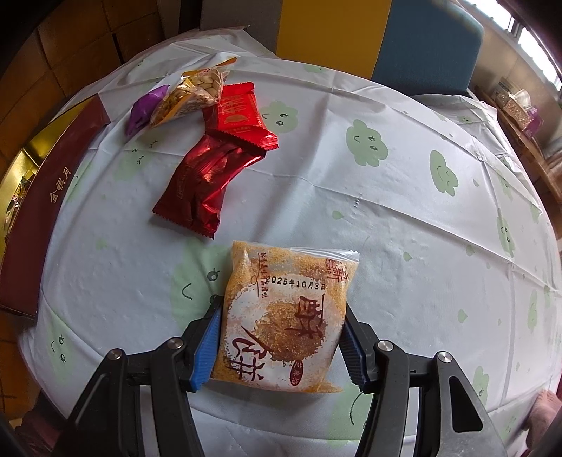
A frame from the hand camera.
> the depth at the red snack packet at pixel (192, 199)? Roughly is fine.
122 mm
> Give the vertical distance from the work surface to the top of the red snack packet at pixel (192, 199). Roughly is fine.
24 mm
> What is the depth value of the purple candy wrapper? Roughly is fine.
163 mm
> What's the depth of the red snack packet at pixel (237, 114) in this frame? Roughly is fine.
160 mm
